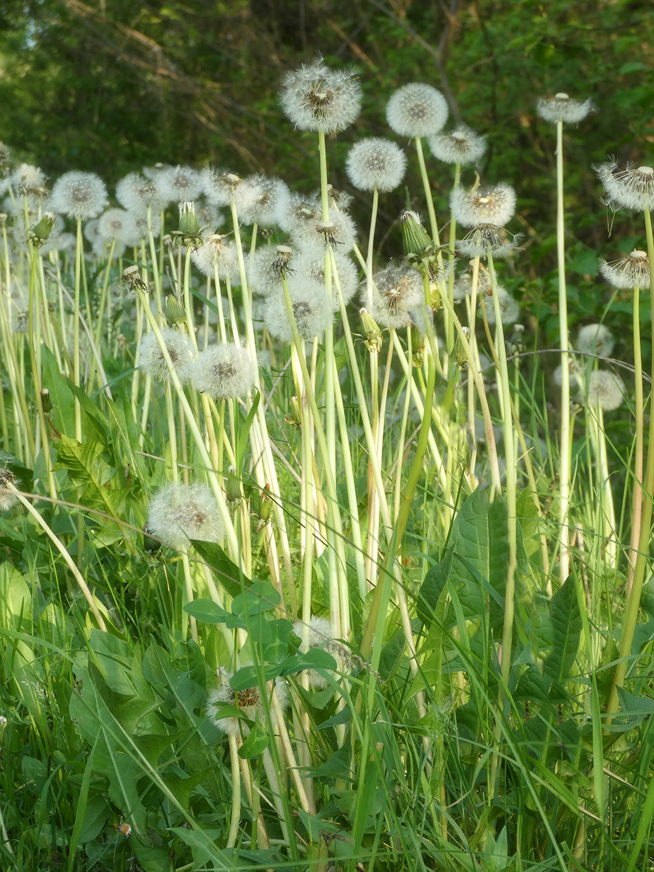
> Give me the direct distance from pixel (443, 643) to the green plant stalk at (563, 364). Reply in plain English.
They're about 20.8cm apart.
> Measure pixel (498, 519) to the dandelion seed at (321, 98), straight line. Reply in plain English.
Roughly 26.4cm.
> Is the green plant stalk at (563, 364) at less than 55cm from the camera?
No.
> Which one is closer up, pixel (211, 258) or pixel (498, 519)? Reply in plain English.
Pixel (498, 519), I think.
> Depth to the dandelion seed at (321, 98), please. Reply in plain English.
The depth is 74.5cm.
